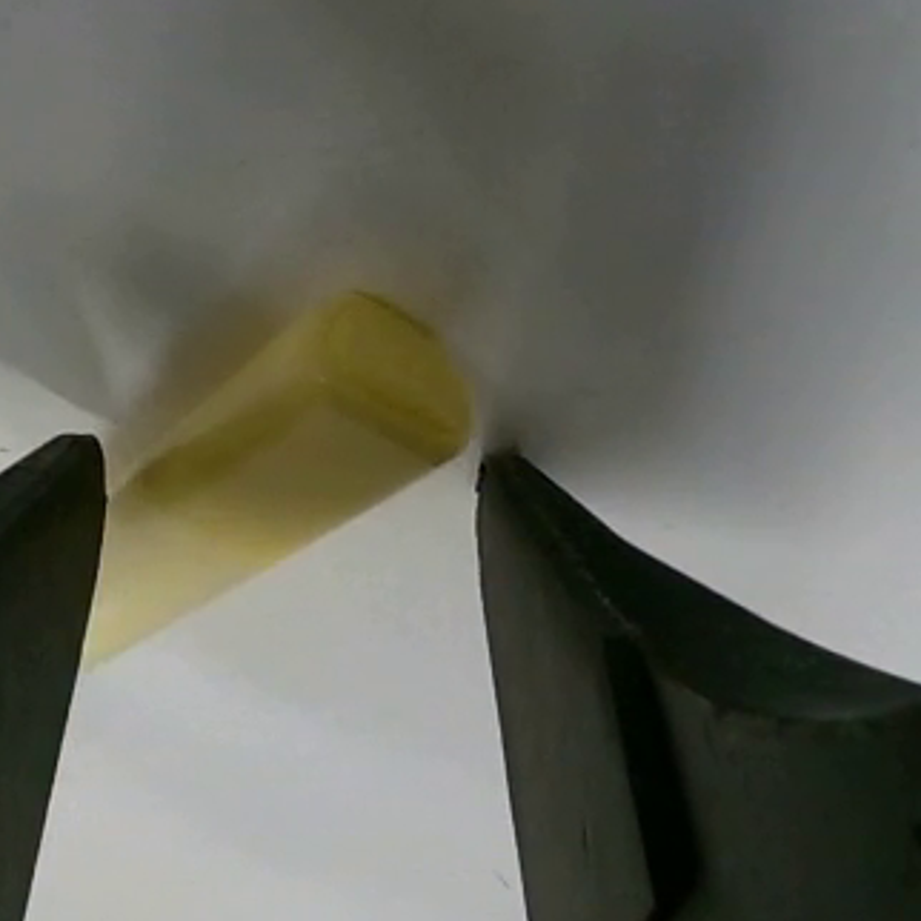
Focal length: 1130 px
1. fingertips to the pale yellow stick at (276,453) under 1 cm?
Nope
